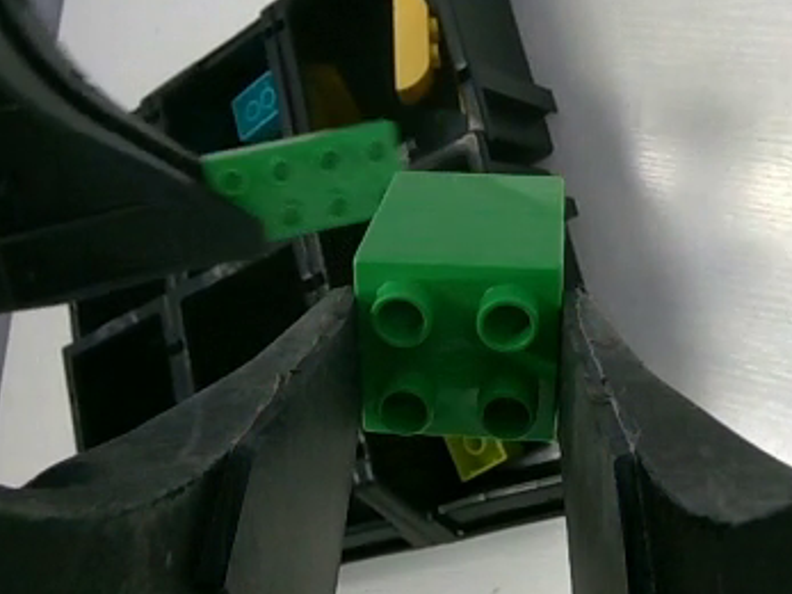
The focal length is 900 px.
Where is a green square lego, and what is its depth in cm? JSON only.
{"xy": [462, 257], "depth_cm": 14.7}
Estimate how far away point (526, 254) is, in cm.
14.8
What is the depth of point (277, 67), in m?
0.506
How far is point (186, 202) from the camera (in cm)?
28.7
